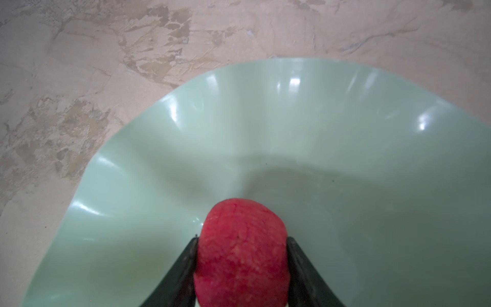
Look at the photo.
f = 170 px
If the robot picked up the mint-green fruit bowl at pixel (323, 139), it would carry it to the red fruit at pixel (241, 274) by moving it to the left in the frame.
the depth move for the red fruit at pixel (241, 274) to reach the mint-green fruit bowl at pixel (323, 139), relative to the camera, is farther
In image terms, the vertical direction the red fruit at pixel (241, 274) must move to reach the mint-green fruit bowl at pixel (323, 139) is up.
